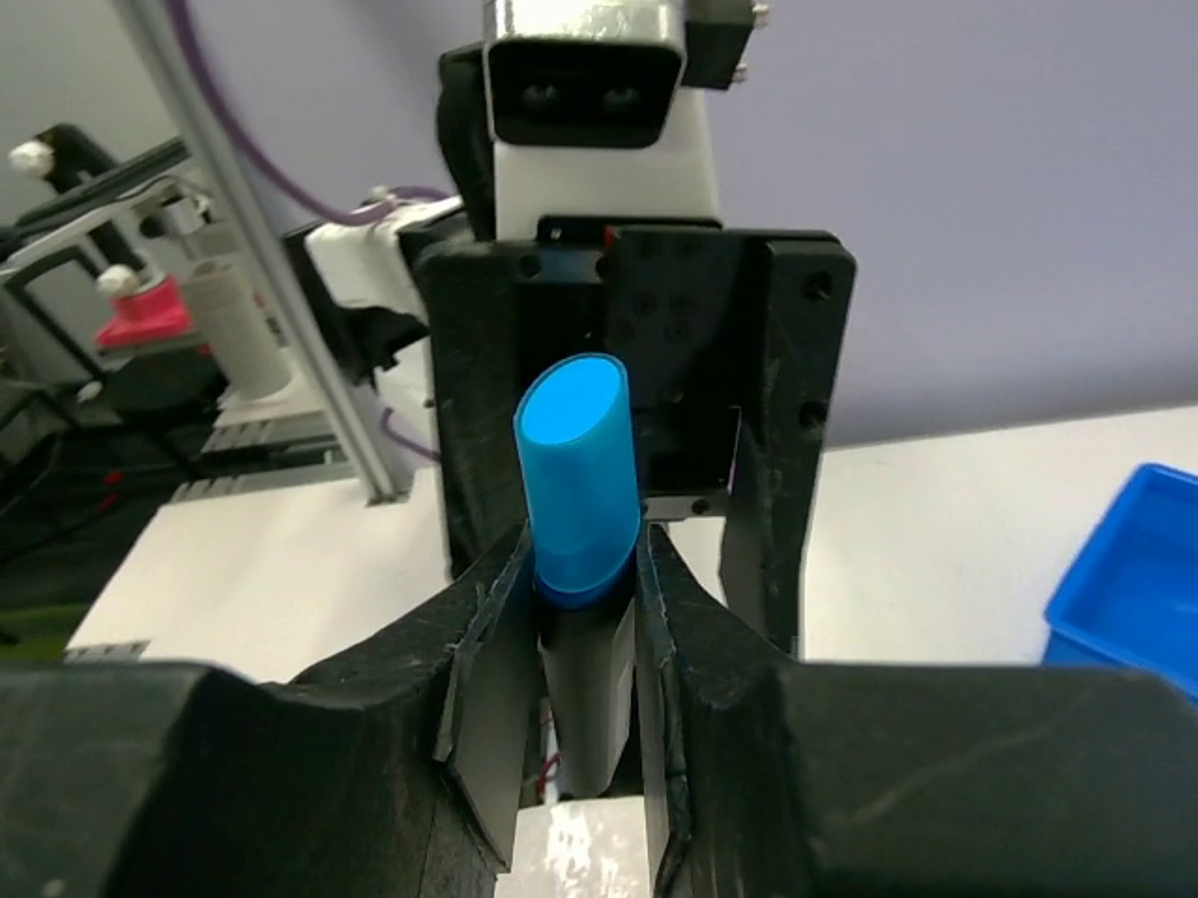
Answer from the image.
Input: Give me a length estimate for the cap at (571, 416). I need it in centimetres.
Output: 4.1 centimeters.
Input: What's the cap at (571, 416)'s width? I need it in centimetres.
Output: 1.8 centimeters.
Input: Q: distance between the blue tray at (1120, 608) and the cap at (571, 416)? I need it in centimetres.
Output: 62.4 centimeters.
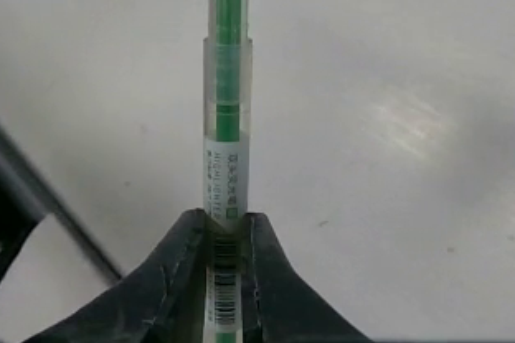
Input: Give me a length estimate for the white label at (223, 157). I need it in centimetres.
Output: 1.8 centimeters.
Input: Q: distance between the green pen at (226, 48) and the white label at (223, 157)? I need it in centimetres.
Output: 2.3 centimeters.
